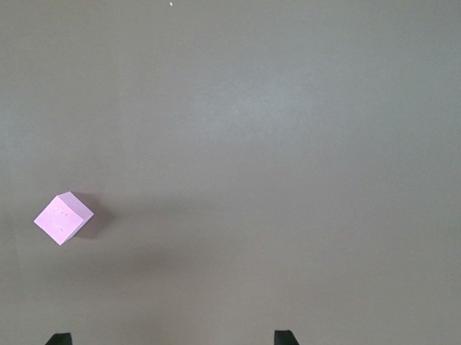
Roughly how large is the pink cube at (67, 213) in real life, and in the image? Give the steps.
Actual size ≈ 7.6 cm
Endpoints: (49, 234), (79, 200)
Apparent size = √((79 - 49)² + (234 - 200)²) = 45 px
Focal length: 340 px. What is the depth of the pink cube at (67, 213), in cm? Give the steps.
Depth = focal length × actual size / apparent size = 340 × 7.6 / 45 = 57.4 cm
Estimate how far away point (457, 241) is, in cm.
62.7
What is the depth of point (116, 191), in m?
0.619
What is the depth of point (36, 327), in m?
0.672
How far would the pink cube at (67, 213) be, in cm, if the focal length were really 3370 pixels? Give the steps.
Depth = focal length × actual size / apparent size = 3370 × 7.6 / 45 = 569.2 cm
